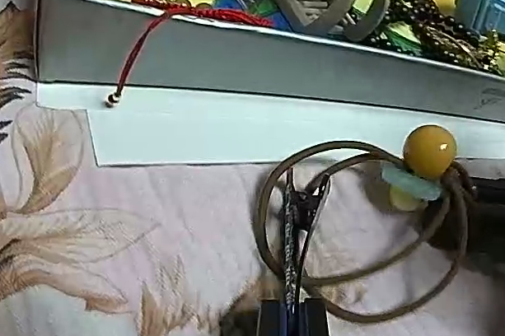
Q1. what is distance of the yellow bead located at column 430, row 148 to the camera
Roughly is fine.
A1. 6 in.

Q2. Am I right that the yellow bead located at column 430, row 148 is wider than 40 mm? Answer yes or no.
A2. No.

